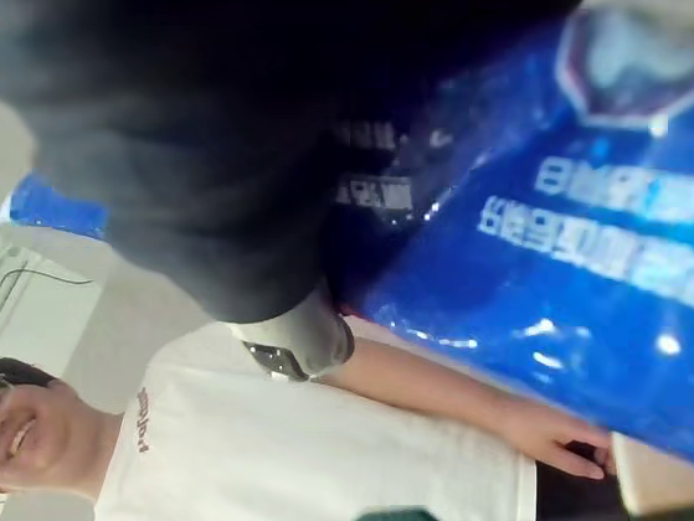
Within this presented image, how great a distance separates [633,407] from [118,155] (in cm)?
9.2

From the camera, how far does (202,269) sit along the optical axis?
73 mm

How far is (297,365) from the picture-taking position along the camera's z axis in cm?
10.1

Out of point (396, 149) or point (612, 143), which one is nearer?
point (612, 143)

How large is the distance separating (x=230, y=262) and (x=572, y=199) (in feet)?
0.204

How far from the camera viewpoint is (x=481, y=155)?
2.88 inches

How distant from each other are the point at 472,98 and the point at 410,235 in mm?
29

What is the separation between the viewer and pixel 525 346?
0.236ft

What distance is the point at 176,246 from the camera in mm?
69

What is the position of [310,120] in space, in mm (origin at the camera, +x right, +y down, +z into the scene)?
(-6, -23, 63)

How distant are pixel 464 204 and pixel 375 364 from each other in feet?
1.610

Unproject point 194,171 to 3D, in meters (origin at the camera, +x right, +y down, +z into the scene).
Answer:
(-0.023, -0.014, 0.057)

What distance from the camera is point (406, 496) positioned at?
1.507 feet

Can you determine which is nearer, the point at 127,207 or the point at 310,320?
the point at 127,207

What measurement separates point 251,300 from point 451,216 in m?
0.046

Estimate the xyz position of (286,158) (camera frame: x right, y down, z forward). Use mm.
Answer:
(-10, -17, 63)

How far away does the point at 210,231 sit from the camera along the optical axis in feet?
0.216

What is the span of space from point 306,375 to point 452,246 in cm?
5.7

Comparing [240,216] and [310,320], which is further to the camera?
[310,320]

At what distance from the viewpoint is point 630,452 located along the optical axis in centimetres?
6.4

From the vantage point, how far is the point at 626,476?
6.1cm
